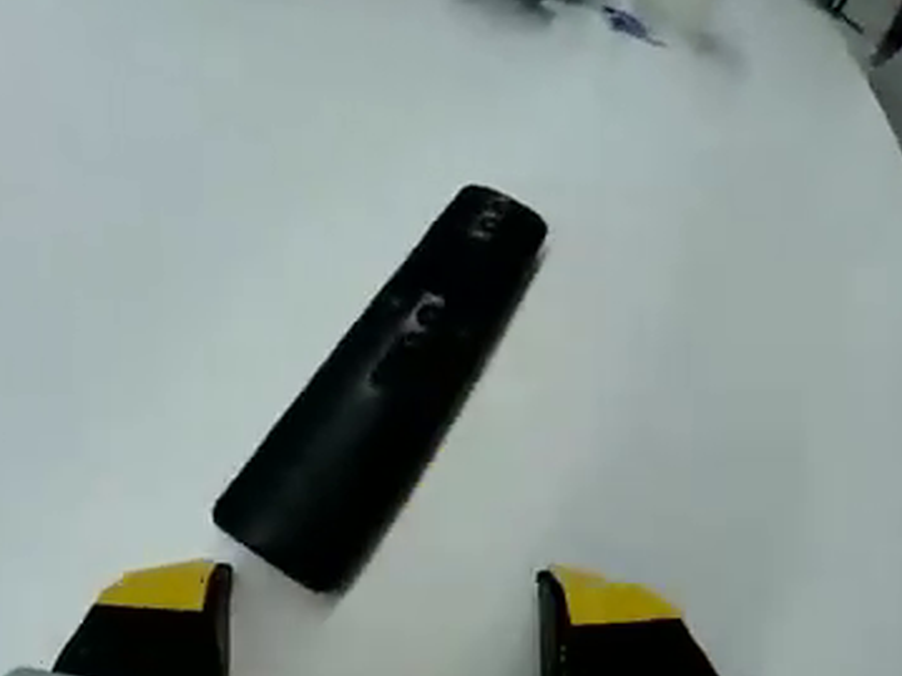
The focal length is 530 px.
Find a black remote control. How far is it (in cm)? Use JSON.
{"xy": [385, 388], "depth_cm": 15.3}
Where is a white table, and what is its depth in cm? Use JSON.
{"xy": [16, 287], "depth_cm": 16.3}
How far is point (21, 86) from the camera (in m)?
0.228
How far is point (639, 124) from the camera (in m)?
0.280
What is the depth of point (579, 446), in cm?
16.3
